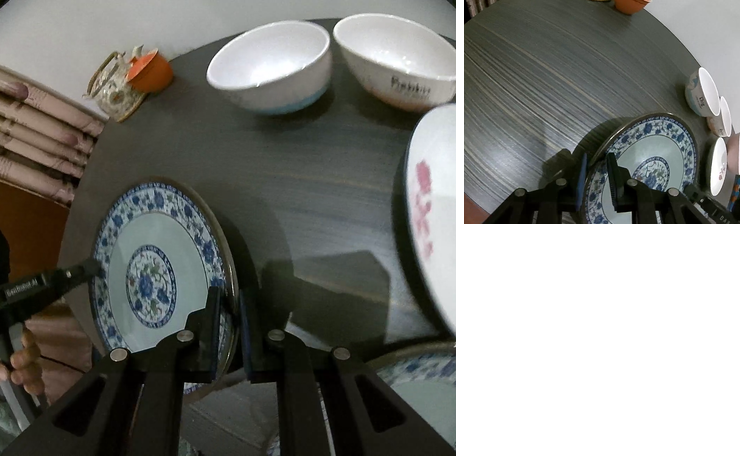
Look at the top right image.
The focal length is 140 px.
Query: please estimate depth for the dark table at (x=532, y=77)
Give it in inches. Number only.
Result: 6.2
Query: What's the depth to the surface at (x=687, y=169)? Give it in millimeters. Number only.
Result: 180
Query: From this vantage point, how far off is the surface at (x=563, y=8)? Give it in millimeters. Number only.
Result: 212
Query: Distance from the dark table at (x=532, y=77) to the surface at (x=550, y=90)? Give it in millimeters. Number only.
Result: 31
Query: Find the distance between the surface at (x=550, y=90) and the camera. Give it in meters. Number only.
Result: 0.164
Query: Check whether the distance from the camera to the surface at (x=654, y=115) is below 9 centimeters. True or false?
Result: False.
